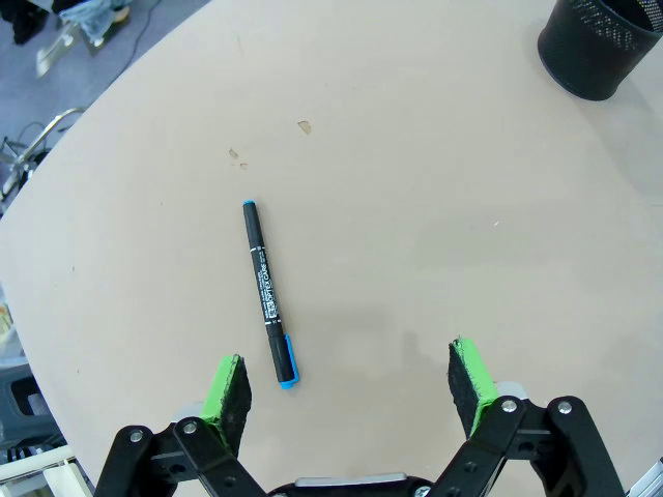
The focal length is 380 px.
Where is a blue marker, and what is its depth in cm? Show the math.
Location: (267, 291)
Endpoints: (247, 201), (290, 387)
Apparent size = √((290 - 247)² + (387 - 201)²) = 191 px
True size ≈ 13.2 cm
Depth = focal length · true size / apparent size = 380 · 13.2 / 191 = 26.3 cm
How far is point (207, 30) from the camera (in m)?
0.292
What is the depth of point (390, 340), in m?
0.241
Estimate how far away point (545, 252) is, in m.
0.229
